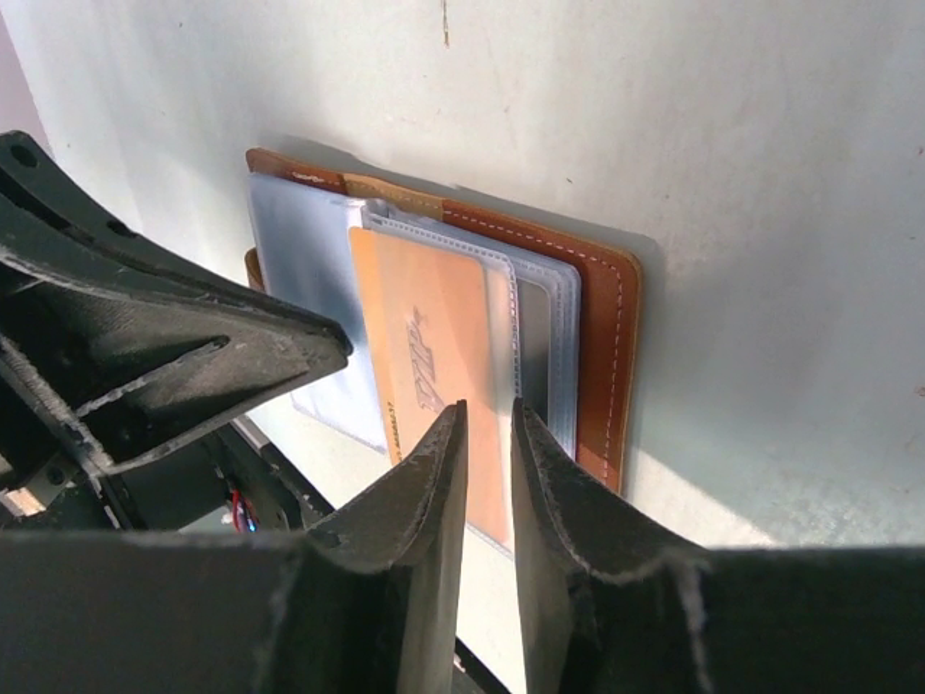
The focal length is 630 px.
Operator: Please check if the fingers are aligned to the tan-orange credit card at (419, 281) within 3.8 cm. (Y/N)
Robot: Y
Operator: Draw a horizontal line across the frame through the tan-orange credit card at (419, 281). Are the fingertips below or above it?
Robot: below
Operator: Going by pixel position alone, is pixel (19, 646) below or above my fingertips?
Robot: below
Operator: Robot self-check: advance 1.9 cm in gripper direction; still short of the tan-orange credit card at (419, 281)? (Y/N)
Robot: Y
